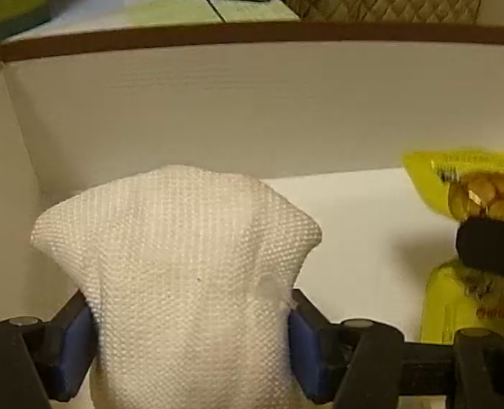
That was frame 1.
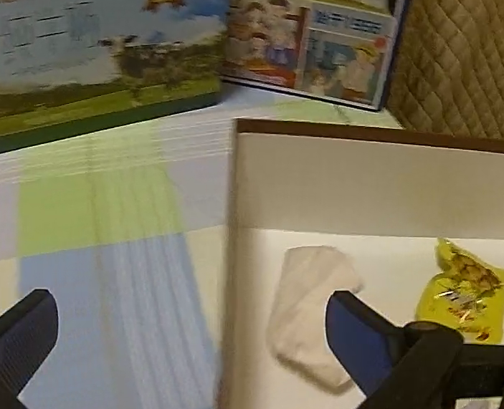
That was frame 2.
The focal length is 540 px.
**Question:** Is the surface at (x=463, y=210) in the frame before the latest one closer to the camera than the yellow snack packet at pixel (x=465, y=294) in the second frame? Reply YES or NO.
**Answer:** YES

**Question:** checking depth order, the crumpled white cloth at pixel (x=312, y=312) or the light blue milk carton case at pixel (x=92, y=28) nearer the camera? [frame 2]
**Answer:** crumpled white cloth

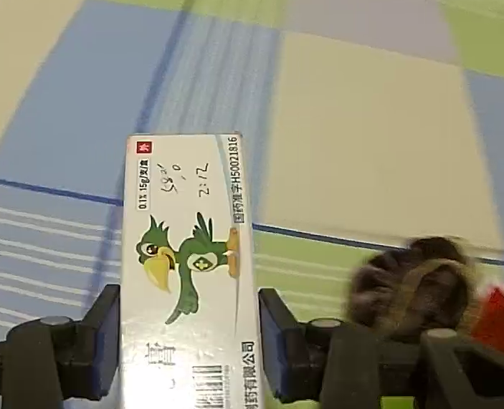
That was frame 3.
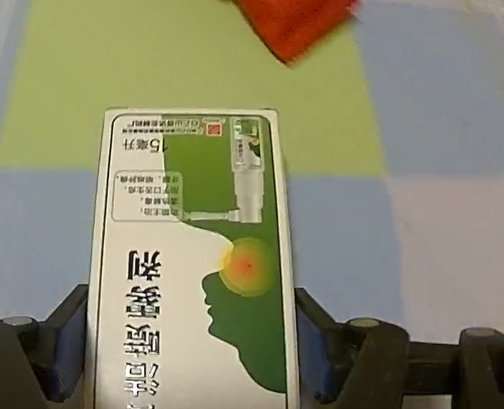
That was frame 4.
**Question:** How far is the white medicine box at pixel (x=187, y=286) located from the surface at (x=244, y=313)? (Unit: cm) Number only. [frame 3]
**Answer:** 1.7

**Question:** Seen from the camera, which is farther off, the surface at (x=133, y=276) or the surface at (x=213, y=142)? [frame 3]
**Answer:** surface at (x=213, y=142)

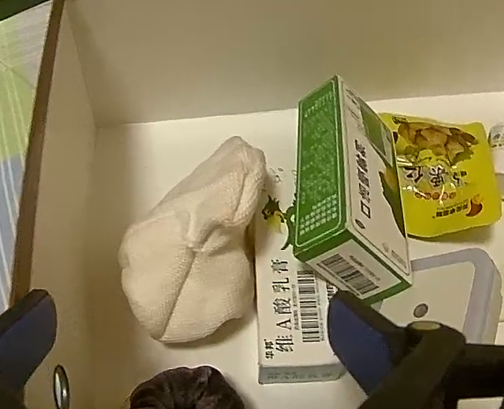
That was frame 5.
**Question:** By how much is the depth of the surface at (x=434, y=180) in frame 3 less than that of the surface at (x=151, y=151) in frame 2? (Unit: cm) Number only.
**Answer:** 23.3

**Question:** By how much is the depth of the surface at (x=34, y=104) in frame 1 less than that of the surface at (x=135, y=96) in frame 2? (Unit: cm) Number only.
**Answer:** 29.2

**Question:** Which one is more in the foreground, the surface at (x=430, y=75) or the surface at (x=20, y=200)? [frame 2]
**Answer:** surface at (x=20, y=200)

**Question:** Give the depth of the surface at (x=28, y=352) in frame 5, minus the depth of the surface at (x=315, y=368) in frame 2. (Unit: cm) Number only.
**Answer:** -23.6

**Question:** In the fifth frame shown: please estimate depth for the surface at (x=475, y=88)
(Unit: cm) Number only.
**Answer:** 37.7

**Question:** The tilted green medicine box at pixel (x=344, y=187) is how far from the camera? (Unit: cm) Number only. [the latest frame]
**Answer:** 23.9

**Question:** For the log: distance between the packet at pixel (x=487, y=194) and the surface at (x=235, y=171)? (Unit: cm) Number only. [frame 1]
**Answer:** 16.5

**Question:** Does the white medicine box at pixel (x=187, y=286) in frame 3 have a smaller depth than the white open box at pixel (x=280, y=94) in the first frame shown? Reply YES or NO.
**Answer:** YES

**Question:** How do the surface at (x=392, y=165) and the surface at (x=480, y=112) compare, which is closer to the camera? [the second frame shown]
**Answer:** surface at (x=392, y=165)

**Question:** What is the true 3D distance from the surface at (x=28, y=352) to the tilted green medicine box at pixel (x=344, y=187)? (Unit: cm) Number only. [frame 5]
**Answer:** 16.0

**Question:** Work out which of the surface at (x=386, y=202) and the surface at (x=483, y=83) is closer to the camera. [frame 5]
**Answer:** surface at (x=386, y=202)

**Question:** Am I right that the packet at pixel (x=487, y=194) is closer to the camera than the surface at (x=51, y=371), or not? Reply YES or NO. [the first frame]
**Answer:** NO

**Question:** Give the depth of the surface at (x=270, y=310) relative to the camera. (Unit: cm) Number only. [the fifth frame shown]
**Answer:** 24.7

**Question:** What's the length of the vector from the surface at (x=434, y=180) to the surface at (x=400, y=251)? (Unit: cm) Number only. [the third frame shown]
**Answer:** 8.3

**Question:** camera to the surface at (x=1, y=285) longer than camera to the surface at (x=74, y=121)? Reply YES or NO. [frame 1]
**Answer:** NO

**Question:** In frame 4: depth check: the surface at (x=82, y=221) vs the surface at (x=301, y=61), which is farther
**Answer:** surface at (x=301, y=61)

